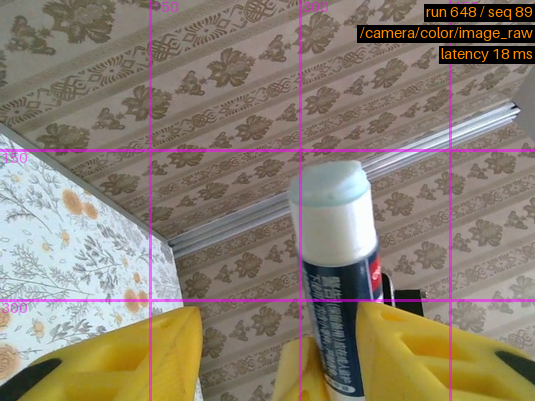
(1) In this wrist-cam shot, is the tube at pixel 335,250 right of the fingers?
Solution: Yes.
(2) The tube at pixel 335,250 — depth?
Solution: 90 mm.
